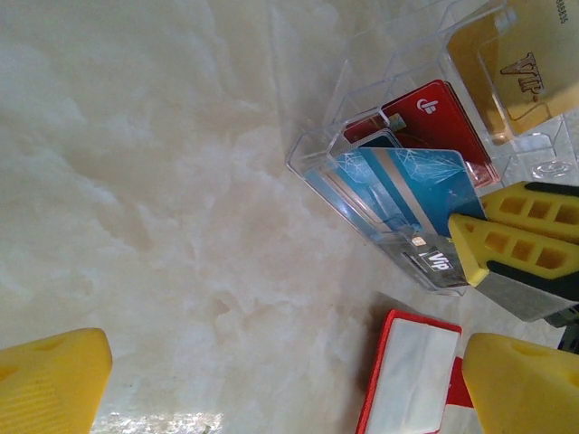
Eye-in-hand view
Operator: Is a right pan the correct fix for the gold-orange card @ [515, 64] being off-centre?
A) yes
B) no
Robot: A
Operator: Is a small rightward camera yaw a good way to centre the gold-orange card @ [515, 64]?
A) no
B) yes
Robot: B
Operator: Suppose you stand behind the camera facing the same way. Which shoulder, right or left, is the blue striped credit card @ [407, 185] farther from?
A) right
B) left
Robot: B
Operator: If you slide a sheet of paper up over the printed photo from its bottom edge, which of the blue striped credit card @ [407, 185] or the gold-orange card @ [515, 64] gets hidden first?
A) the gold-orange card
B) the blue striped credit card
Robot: B
